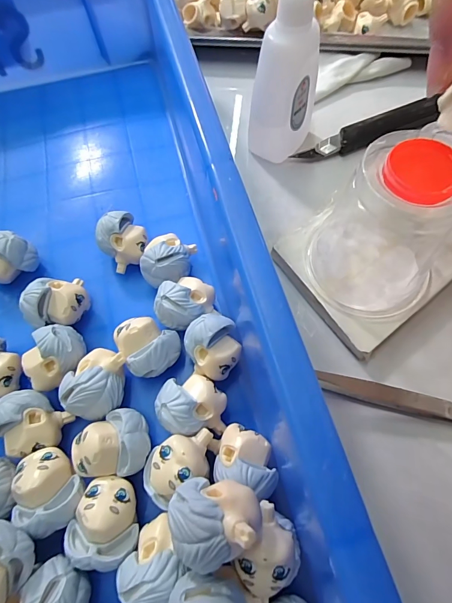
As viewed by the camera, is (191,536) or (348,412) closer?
(191,536)

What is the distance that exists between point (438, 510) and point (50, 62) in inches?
13.25

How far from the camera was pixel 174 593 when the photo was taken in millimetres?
104

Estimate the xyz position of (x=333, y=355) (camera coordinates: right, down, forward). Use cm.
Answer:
(5.1, 2.5, 16.2)

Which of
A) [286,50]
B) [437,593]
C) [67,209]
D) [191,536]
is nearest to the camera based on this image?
[191,536]

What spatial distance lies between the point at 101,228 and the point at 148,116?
4.30 inches

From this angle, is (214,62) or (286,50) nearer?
(286,50)

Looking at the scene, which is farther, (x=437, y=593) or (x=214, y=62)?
(x=214, y=62)

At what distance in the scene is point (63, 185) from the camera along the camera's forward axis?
20.6 cm

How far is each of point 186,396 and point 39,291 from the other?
8.0 centimetres

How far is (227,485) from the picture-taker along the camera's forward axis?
10.8cm

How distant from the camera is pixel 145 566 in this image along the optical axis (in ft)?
0.356

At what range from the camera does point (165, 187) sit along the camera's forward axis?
0.202 meters

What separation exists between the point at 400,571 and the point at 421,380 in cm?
7.4

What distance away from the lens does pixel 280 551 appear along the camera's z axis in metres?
0.105

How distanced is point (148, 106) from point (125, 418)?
206 millimetres

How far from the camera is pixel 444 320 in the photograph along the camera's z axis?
0.555 ft

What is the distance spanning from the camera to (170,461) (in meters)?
0.118

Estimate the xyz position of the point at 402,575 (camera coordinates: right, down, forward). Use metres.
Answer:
(0.063, 0.098, 0.123)

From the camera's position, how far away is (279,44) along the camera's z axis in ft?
0.525

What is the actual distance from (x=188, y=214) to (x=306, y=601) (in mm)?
175

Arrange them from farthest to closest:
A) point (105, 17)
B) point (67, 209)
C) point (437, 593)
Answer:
point (105, 17), point (67, 209), point (437, 593)

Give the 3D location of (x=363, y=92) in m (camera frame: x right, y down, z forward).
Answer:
(0.096, -0.146, 0.239)
